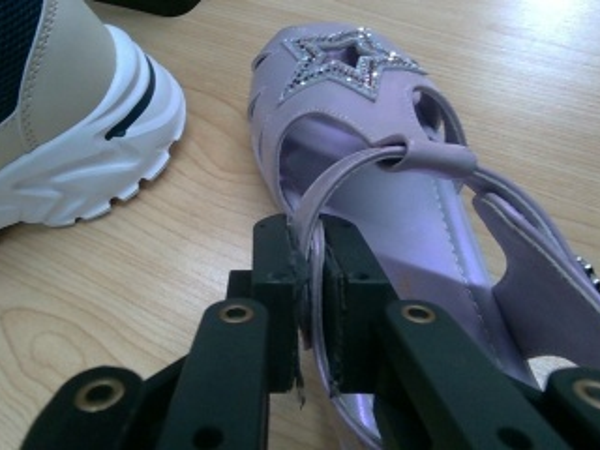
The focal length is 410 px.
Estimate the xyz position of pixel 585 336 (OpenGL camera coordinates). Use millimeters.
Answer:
(59, -23, -88)

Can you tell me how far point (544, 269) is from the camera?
92 mm

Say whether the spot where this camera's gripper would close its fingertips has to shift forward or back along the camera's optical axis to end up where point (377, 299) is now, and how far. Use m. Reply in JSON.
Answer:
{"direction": "back", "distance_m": 0.037}

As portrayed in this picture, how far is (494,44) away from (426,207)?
0.130 m

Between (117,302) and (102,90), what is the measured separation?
7.9 centimetres

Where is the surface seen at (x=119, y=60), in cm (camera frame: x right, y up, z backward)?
(-7.0, 6.3, -15.1)

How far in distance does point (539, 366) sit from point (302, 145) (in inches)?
3.44

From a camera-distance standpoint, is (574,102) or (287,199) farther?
(574,102)

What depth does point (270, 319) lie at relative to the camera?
0.076 m

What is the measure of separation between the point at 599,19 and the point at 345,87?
0.179m

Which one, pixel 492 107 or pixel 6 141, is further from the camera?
pixel 492 107

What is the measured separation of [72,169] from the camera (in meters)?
0.148

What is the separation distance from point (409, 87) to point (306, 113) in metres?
0.026

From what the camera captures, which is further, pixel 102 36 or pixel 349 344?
pixel 102 36

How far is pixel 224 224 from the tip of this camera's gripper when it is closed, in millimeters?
59

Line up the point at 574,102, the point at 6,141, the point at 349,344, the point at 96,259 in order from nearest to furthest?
1. the point at 349,344
2. the point at 6,141
3. the point at 96,259
4. the point at 574,102

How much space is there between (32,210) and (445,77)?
0.189 m

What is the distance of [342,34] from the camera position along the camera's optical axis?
0.415 ft

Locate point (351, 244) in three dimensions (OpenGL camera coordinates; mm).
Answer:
(11, -4, -90)

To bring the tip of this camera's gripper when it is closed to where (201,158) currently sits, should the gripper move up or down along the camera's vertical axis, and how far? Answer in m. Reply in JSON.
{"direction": "up", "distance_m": 0.036}

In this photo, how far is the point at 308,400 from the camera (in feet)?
0.420

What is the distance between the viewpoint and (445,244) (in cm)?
11.6

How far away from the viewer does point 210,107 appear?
0.648 feet

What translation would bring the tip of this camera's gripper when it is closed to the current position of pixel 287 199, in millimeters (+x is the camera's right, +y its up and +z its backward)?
(-4, 15, -24)

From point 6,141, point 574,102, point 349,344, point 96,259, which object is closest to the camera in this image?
point 349,344

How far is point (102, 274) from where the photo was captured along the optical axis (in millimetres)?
154

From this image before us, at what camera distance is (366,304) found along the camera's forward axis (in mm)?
76
